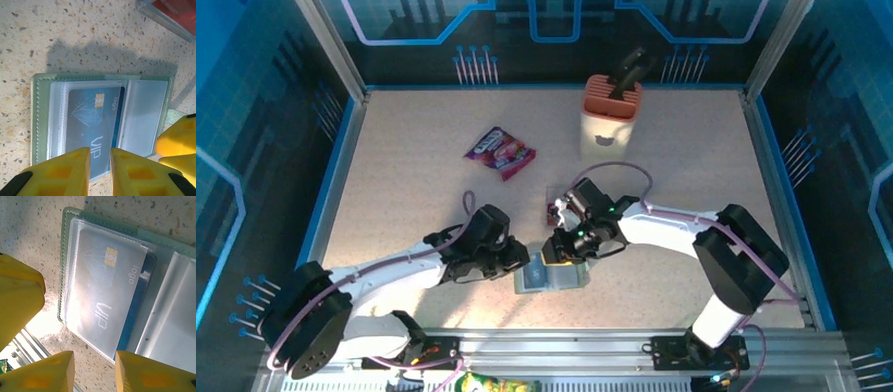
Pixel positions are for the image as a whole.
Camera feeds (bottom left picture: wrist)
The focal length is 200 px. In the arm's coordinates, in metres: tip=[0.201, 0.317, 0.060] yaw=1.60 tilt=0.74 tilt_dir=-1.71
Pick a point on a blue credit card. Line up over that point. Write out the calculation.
Blue credit card: pixel (134, 311)
Going straight down, the gripper lands at: (139, 326)
Error right in the picture ≈ -0.004 m
Error up in the picture ≈ 0.010 m
Picture right, in the arm's axes = (cos(yaw), sin(yaw)) = (cos(1.60), sin(1.60)) = (-0.029, 1.000)
Picture up, in the arm's axes = (-sin(yaw), cos(yaw)) = (-1.000, -0.029)
Move = error right * picture right + error up * picture up = -0.004 * (-0.029, 1.000) + 0.010 * (-1.000, -0.029) = (-0.010, -0.004) m
New position = tip + move = (0.201, 0.317) + (-0.010, -0.004) = (0.191, 0.313) m
Distance to move = sqrt((-0.010)^2 + (-0.004)^2) = 0.011 m
Lined up already (within 0.02 m)? 0.011 < 0.02, so yes
